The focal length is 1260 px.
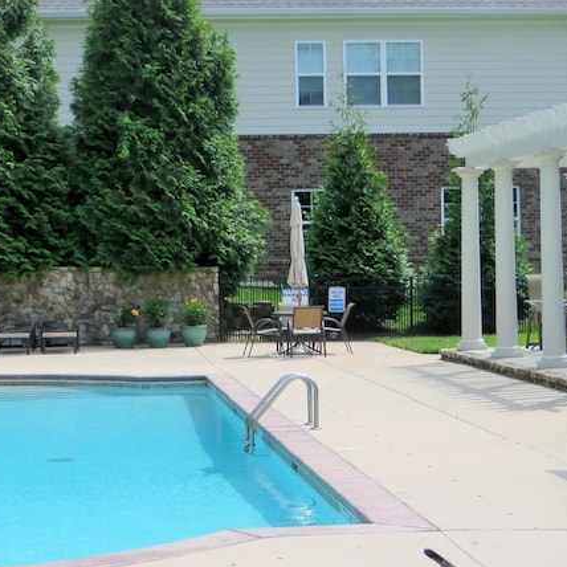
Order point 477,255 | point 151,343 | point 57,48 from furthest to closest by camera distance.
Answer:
point 57,48 → point 151,343 → point 477,255

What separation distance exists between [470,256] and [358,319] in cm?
643

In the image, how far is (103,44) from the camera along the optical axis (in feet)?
77.9

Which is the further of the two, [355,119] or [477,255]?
[355,119]

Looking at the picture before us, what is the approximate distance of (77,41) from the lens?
27.4 meters

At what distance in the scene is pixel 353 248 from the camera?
24.4 metres

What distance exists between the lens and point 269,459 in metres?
11.4

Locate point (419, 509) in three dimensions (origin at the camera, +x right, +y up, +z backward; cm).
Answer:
(85, -141, -778)

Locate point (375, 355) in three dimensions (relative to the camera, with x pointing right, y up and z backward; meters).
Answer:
(1.47, -1.15, -20.06)

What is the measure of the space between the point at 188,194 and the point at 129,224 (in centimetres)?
124

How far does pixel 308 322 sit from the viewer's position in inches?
796

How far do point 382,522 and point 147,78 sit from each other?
17.1 meters

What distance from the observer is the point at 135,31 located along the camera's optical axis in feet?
76.9

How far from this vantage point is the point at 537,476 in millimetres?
8903

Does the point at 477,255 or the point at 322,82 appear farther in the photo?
the point at 322,82

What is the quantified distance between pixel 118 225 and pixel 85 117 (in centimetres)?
233

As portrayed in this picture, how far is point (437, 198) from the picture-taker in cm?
2765

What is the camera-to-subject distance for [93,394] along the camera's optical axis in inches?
676

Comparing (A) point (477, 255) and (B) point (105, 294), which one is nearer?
(A) point (477, 255)

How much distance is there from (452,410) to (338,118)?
15200mm

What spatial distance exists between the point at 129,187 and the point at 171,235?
118 centimetres

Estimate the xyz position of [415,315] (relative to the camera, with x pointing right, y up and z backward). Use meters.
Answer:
(2.61, -0.64, -24.85)

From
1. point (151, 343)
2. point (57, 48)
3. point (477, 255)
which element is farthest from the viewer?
point (57, 48)
